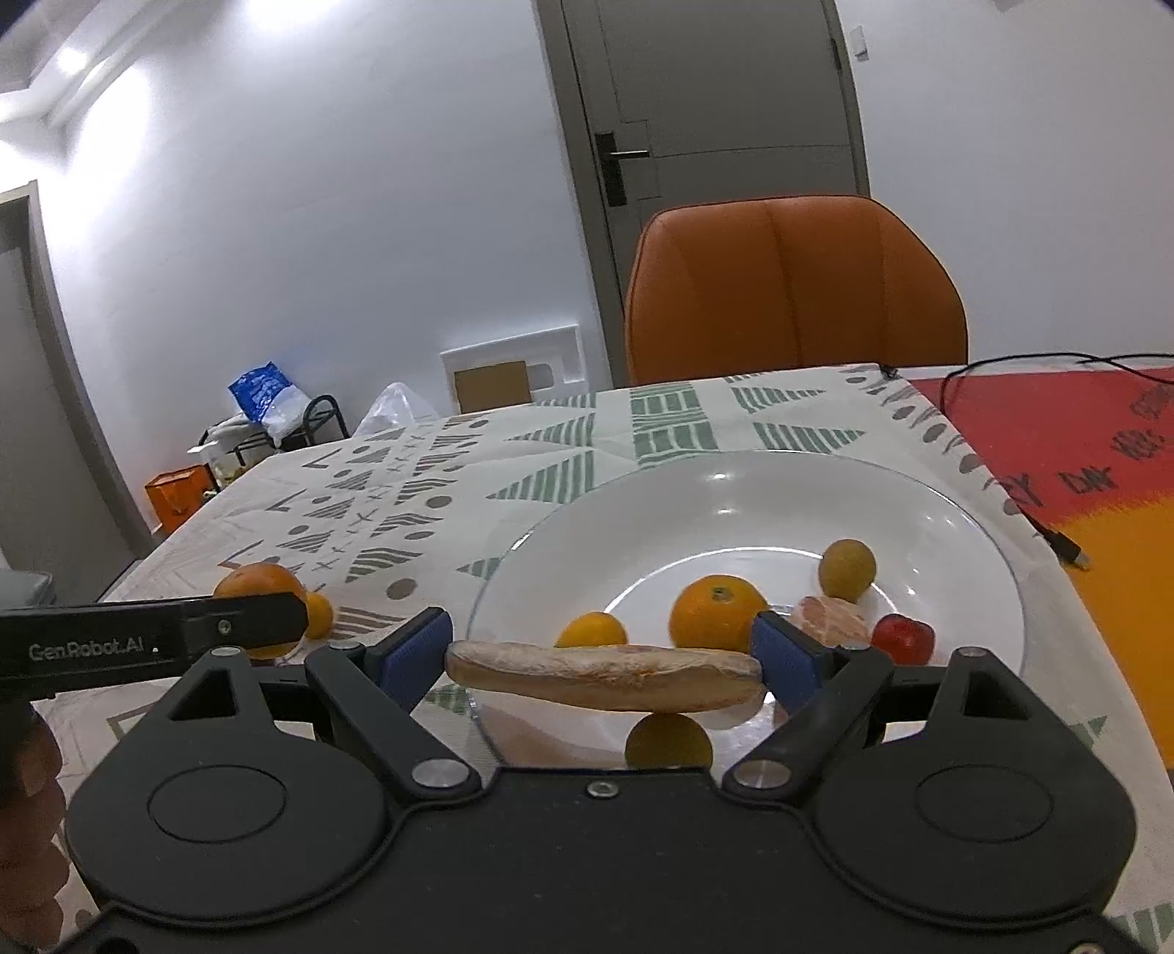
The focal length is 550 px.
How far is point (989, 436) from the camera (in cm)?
32.8
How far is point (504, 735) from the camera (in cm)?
15.9
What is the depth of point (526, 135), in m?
1.406
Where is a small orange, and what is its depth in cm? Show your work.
Position in the image: (593, 627)
Opposite edges: (563, 630), (623, 627)
Apparent size = sqrt((623 - 563)^2 + (630 - 627)^2) = 60 px
True size ≈ 2.3 cm
Depth = focal length * true size / apparent size = 550 * 2.3 / 60 = 21.1 cm
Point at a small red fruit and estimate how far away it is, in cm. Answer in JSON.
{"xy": [902, 637], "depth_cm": 17.0}
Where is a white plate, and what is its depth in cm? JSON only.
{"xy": [756, 514], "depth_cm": 26.3}
